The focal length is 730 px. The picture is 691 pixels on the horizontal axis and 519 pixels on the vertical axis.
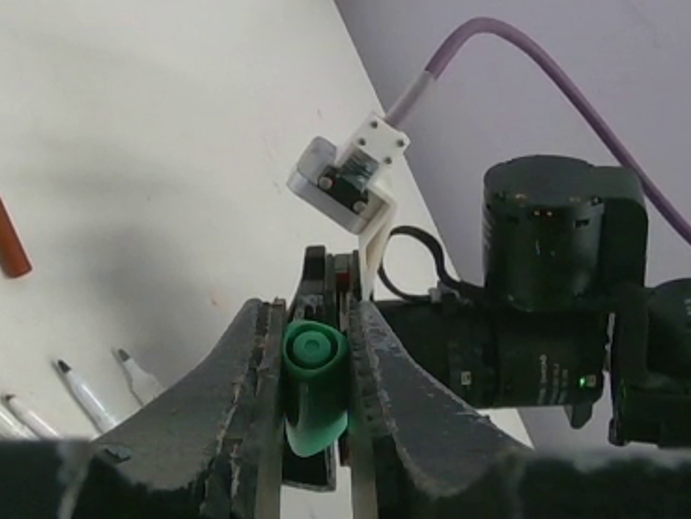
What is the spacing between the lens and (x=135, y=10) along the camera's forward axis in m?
0.526

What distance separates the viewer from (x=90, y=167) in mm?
421

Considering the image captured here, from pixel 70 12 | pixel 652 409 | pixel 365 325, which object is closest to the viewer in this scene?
pixel 365 325

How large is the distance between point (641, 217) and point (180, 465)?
0.274 meters

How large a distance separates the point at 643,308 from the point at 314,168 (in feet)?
0.502

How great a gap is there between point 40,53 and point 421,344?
0.283 meters

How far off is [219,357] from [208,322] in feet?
1.150

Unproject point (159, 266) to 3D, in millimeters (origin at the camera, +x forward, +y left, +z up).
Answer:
(435, 111, -4)

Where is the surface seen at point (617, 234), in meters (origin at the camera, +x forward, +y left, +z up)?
(0.307, -0.113, 0.011)

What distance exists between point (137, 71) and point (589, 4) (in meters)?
0.514

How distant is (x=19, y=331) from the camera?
338mm

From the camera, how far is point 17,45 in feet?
1.350

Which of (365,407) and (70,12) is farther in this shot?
(70,12)

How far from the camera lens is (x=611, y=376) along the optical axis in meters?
0.333

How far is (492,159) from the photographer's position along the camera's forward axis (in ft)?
2.749

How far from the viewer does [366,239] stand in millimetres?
328

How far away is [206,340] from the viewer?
0.442 metres

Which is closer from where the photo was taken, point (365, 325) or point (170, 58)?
point (365, 325)

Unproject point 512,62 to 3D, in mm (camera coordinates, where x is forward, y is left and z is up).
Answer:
(822, -188, 222)

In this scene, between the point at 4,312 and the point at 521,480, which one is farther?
the point at 4,312

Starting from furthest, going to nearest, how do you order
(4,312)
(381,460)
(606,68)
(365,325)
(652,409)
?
(606,68) → (4,312) → (652,409) → (365,325) → (381,460)

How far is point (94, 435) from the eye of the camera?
1.141 feet

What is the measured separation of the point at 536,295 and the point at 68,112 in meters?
0.286
